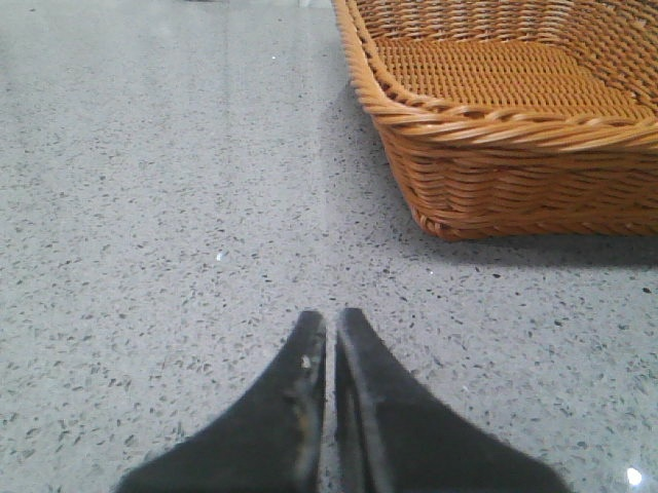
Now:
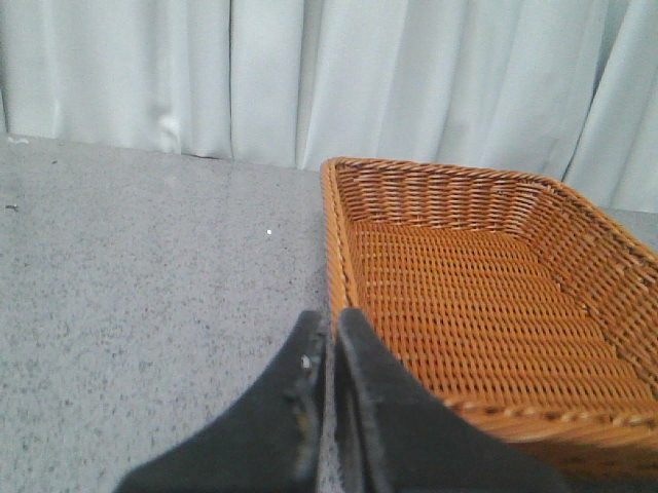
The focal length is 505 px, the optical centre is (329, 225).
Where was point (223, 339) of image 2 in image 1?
[232, 141]
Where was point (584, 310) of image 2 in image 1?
[633, 98]
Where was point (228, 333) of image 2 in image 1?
[237, 136]
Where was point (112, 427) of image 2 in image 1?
[117, 211]
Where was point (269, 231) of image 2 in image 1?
[274, 57]
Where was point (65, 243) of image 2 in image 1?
[51, 72]
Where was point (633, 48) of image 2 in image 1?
out of view
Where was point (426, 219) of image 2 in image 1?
[449, 32]
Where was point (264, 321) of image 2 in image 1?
[276, 127]
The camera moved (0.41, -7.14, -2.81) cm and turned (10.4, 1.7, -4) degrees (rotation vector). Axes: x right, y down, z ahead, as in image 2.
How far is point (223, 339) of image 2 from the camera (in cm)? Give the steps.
Match in image 1: (232, 141)
Lens distortion: small
With the camera's turn undone = (232, 141) rotated by (-10.4, -1.7, 4) degrees = (221, 226)
Disparity in y = 226 - 339 = -113 px
Pixels from centre = 226 - 225 = 1 px
Depth = (focal length * move down - pixels from centre * move ahead) / disparity = (505 * (-7.14) - 1 * (-2.81)) / (-113) = (-3605.7 - (-2.81)) / (-113) = -3602.89 / (-113) = 31.9 cm
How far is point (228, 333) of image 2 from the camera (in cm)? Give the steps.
Match in image 1: (237, 136)
Lens distortion: small
With the camera's turn undone = (237, 136) rotated by (-10.4, -1.7, 4) degrees = (226, 222)
Disparity in y = 222 - 333 = -111 px
Pixels from centre = 222 - 225 = -3 px
Depth = (focal length * move down - pixels from centre * move ahead) / disparity = (505 * (-7.14) - (-3) * (-2.81)) / (-111) = (-3605.7 - 8.43) / (-111) = -3614.13 / (-111) = 32.6 cm
